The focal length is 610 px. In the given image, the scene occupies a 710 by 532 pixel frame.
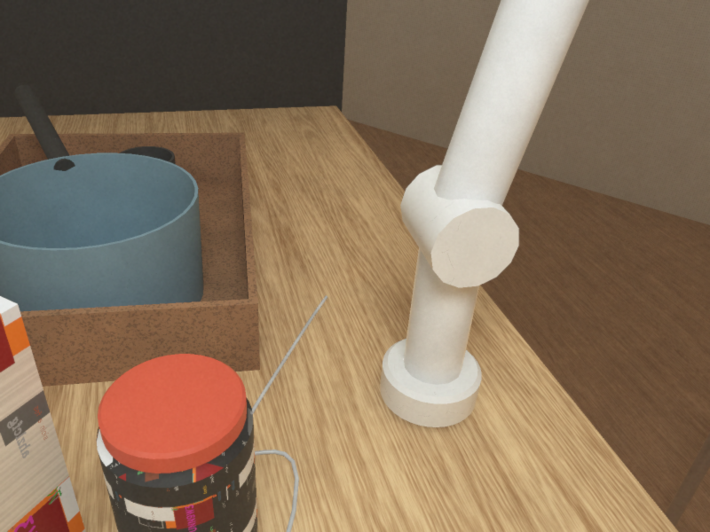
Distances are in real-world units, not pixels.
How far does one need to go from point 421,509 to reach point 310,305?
0.849ft

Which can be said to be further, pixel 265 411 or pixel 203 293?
pixel 203 293

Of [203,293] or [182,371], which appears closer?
[182,371]

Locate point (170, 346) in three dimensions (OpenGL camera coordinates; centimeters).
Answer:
(-15.8, -6.9, -51.9)

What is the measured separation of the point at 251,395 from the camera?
1.719ft

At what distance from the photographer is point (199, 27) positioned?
104.6 cm

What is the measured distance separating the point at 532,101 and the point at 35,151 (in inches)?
26.63

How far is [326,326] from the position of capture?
0.610 meters

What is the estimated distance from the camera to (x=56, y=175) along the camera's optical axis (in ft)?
2.082

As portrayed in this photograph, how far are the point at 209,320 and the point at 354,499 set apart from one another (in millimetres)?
188

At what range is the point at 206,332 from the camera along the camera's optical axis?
0.518 meters

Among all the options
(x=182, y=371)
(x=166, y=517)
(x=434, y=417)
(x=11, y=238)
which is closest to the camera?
(x=166, y=517)

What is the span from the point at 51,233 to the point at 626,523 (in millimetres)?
610

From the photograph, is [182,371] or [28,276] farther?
[28,276]

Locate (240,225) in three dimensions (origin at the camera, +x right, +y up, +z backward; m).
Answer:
(-0.145, 0.051, -0.766)

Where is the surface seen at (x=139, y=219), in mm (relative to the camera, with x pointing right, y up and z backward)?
(-244, 53, -687)

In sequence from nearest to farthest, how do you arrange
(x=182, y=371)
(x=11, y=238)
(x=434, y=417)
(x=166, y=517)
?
(x=166, y=517) → (x=182, y=371) → (x=434, y=417) → (x=11, y=238)

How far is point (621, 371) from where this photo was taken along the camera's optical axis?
1.758 metres

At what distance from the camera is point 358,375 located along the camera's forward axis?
55.4cm

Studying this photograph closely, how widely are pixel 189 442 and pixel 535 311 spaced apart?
1799 millimetres

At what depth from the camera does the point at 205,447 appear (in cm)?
31.3

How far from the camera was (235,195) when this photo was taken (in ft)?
2.741

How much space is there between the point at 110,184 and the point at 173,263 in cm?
17.5
